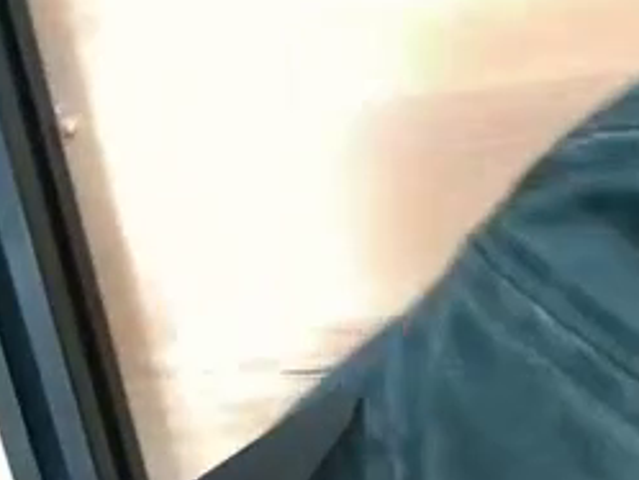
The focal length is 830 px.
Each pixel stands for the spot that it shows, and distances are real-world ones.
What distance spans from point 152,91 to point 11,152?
0.031 metres

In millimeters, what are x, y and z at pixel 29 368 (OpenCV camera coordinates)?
(-63, 29, 194)

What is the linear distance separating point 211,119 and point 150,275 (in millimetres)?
38

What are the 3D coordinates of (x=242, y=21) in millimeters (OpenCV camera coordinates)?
(-15, -44, 176)

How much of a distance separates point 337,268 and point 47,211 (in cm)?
6.3

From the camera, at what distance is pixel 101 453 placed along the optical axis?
0.199m

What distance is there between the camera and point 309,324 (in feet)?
0.614

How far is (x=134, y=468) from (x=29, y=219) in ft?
0.206

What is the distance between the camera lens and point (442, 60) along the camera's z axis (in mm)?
168

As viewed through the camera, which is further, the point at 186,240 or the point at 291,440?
the point at 186,240

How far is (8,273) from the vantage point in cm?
18.9

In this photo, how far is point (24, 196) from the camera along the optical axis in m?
0.185

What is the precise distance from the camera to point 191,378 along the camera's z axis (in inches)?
7.73

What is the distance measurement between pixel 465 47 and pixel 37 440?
0.129 meters

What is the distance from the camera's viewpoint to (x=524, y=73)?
0.165 meters

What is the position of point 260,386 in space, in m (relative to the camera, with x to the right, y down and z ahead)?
(-0.013, 0.034, 0.193)

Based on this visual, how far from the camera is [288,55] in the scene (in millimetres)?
175

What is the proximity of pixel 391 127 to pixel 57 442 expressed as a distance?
0.104 m

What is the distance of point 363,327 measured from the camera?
18.4 centimetres

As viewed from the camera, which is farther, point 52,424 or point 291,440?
point 52,424
